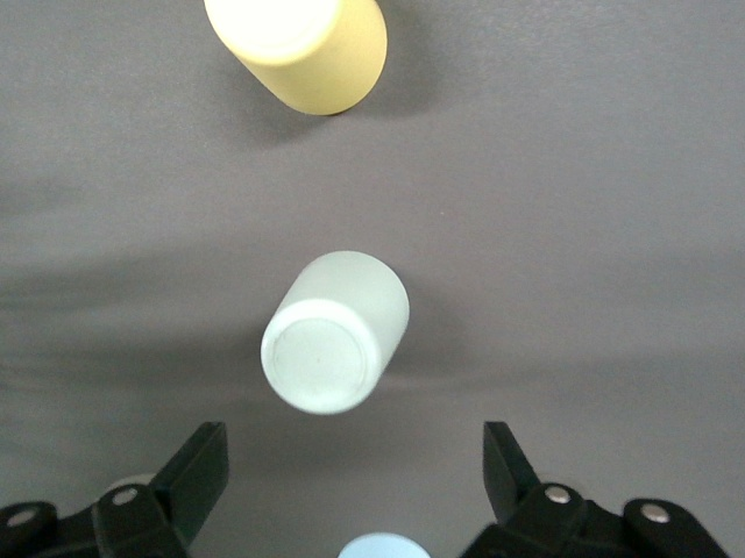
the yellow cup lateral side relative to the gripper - left
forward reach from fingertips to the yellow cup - 35 mm
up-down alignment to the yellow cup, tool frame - up: 149 mm
